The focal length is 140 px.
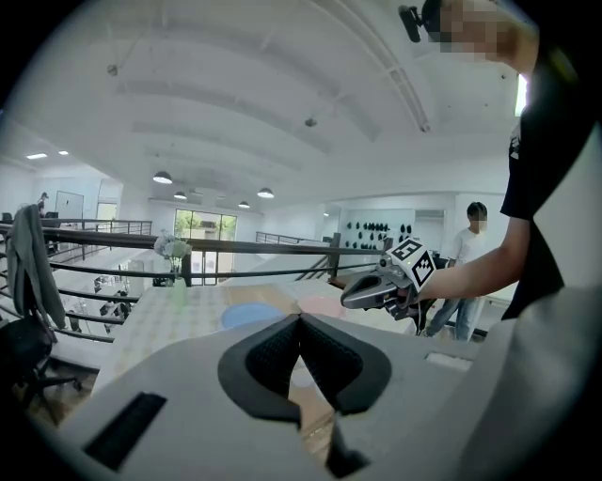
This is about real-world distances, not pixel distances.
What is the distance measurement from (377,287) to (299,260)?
2.48 metres

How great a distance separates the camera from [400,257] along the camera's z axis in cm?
23.6

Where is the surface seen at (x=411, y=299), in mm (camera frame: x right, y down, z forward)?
(221, 114, 232)

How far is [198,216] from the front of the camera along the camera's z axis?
480.5 cm

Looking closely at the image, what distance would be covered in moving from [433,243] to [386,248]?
7.118 ft

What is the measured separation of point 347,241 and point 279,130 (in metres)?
4.02

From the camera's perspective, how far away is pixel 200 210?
482.7 centimetres

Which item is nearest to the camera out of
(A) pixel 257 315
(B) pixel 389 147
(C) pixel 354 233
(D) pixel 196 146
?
(A) pixel 257 315

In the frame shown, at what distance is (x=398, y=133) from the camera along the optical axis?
7.291 ft

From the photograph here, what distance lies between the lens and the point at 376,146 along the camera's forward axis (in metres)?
2.80

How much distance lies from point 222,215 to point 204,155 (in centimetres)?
230.9

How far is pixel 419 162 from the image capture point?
7.399 feet

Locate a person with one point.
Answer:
(470,245)

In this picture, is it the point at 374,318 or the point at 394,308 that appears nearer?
the point at 394,308

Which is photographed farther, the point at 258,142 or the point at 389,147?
the point at 258,142

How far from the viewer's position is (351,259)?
11.646 feet

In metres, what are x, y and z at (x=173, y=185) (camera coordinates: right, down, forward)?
(-4.876, -2.188, 4.168)

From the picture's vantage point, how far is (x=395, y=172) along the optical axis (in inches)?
103.75
